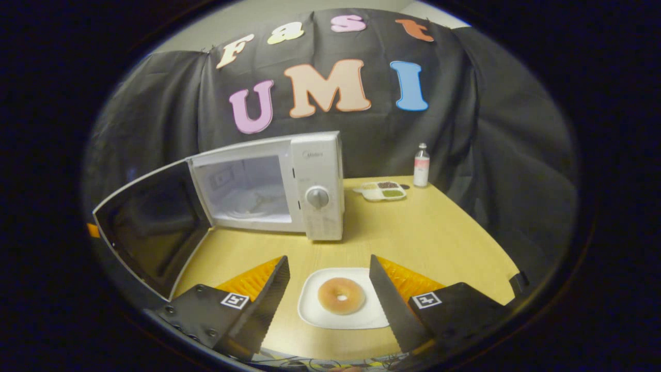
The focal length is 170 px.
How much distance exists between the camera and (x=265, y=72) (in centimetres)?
56.9

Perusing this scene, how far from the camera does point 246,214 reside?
0.418 meters

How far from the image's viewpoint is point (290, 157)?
317 millimetres

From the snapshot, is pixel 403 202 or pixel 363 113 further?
pixel 363 113

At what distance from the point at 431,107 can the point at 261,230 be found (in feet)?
2.911

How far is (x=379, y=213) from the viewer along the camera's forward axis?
0.478m

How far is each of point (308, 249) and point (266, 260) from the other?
0.332 feet

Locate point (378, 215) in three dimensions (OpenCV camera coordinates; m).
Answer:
(0.137, 0.086, 0.466)

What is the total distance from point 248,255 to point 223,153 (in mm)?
283

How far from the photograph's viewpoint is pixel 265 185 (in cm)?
57.5

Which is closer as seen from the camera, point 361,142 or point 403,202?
point 403,202

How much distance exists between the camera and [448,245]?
11.83 inches

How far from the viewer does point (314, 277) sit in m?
0.271

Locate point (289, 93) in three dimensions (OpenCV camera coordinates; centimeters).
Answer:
(-19.3, -49.8, 62.0)

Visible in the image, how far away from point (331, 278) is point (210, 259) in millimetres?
312

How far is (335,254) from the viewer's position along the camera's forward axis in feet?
1.094

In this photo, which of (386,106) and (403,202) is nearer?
(403,202)
